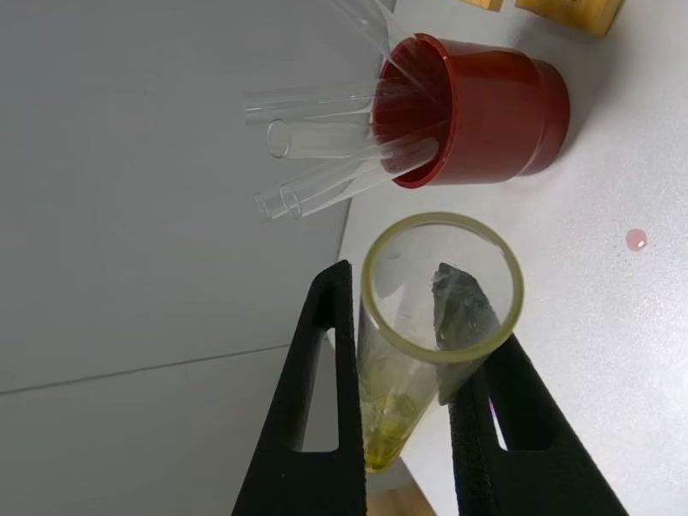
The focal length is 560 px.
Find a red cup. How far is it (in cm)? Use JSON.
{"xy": [499, 95], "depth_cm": 28.9}
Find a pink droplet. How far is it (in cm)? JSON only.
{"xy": [636, 236], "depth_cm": 29.5}
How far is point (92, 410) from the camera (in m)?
0.595
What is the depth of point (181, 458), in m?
0.713
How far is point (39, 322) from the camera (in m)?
0.502
